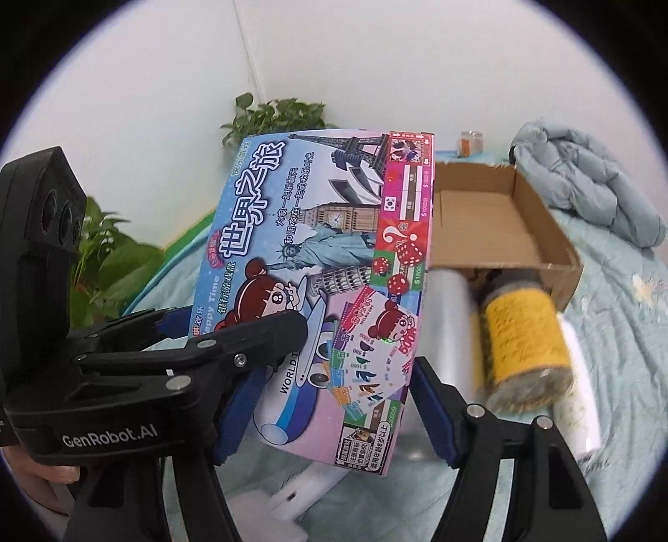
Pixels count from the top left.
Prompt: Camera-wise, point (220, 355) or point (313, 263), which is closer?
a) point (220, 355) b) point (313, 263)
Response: a

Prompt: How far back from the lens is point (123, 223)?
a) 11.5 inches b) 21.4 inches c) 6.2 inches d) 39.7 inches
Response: b

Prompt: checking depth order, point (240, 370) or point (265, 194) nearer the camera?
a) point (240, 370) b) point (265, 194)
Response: a

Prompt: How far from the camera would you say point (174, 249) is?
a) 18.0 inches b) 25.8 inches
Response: b

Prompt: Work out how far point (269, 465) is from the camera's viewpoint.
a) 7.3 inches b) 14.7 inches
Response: a

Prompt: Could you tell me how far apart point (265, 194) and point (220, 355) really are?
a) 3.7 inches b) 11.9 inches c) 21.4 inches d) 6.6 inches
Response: a

